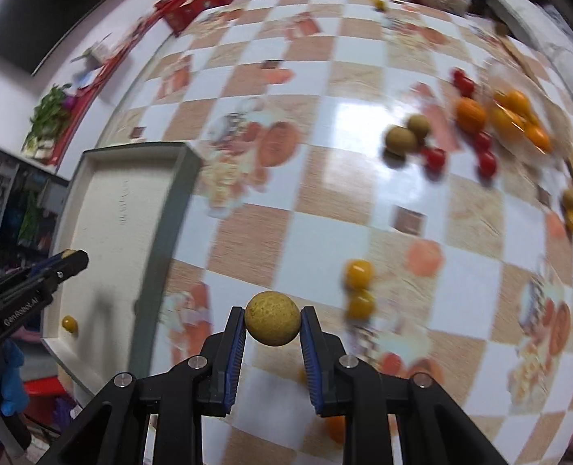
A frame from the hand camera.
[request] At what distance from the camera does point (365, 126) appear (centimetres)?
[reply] 21.2 cm
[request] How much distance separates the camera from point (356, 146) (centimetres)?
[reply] 20.8 cm
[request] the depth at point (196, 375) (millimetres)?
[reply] 62 mm
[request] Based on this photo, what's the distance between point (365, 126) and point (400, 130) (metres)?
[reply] 0.041 m
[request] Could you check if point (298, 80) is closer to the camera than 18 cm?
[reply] no
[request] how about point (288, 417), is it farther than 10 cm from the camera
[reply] yes
